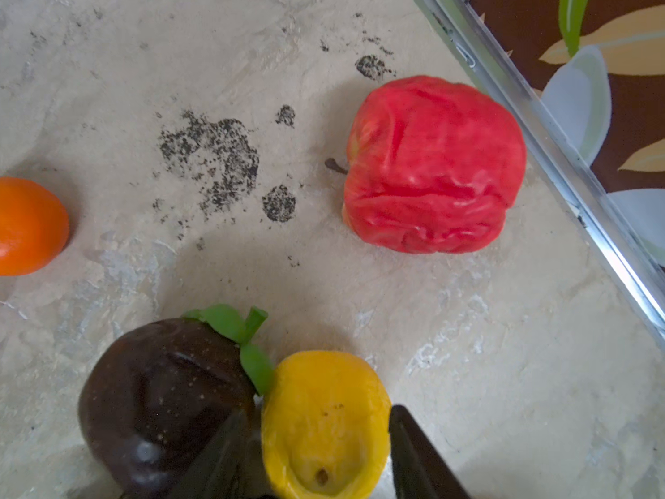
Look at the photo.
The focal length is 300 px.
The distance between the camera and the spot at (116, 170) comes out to 15.6 centimetres.
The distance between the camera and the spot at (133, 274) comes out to 14.9 centimetres.
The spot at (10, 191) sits 12.3 centimetres from the camera.
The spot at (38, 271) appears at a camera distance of 14.4 centimetres.
